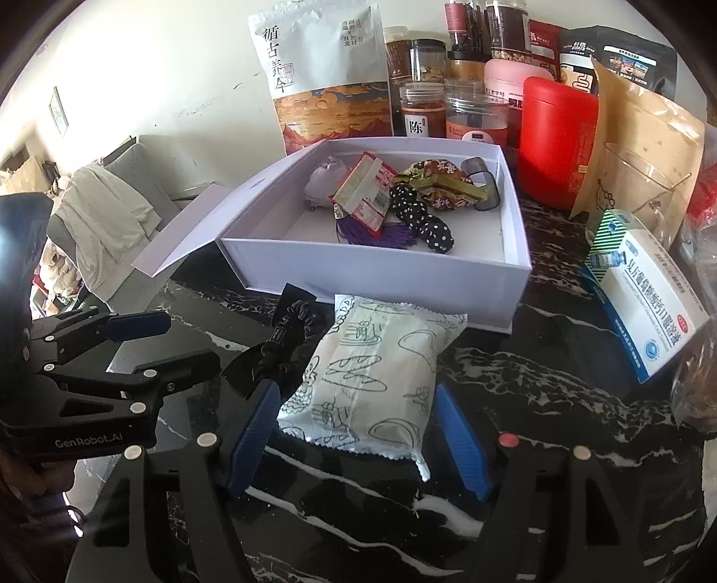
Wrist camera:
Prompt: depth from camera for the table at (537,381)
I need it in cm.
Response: around 14.8 centimetres

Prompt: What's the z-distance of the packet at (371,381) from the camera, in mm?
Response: around 121 millimetres

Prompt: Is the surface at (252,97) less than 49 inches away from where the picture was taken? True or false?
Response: true

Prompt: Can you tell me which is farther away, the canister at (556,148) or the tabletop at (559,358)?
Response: the canister

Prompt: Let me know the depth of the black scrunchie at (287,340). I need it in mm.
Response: around 189 millimetres

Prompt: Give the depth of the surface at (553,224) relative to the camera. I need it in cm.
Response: around 24.0 centimetres

